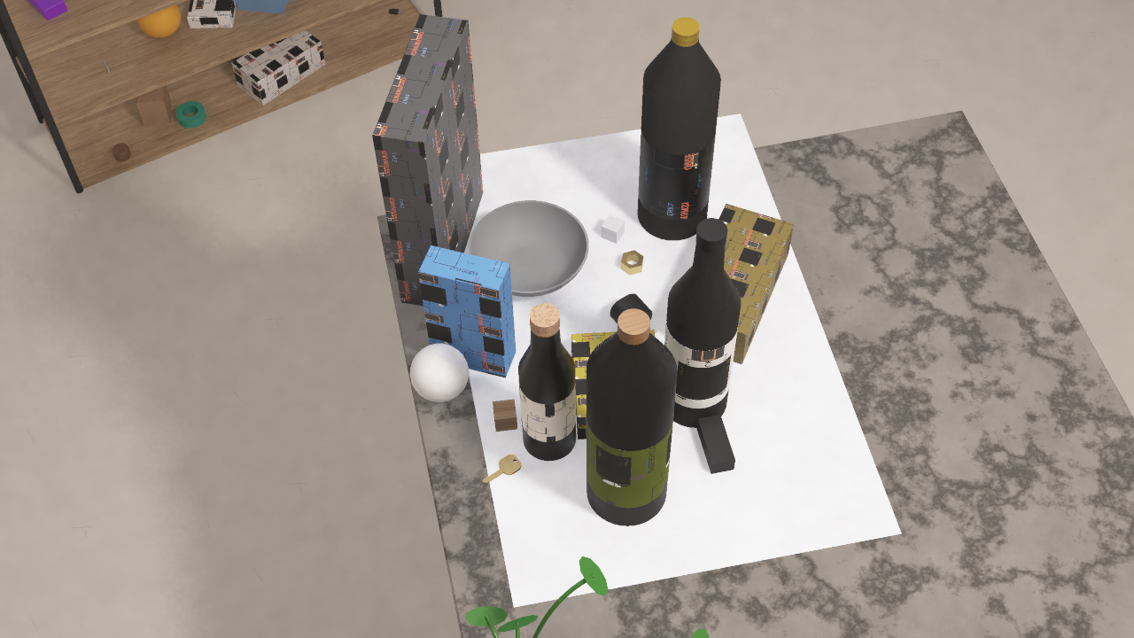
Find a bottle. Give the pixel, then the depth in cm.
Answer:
[547,388], 146.9 cm

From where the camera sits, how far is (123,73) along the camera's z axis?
275.0 centimetres

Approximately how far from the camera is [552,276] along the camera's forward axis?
1733 mm

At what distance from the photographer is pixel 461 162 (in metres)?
1.666

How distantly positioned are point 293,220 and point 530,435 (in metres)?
1.344

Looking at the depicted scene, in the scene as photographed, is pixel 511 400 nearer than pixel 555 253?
Yes

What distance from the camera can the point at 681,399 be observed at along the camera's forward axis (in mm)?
1567

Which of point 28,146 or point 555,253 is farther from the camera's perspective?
point 28,146

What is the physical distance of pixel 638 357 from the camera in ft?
4.341

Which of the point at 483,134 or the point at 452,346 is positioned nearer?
the point at 452,346

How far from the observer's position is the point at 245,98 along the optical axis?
2.949 meters

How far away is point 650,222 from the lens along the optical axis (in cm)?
175.9

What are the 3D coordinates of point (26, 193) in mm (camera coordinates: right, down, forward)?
(-1070, -248, 2812)

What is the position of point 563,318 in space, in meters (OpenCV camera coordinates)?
(-0.004, -0.001, 1.700)

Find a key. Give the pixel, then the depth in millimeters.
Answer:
[505,468], 1573 millimeters

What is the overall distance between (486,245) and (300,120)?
4.274 ft

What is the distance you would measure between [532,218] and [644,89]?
24.4 cm

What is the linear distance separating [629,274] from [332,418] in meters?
0.925

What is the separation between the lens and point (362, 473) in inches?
95.34
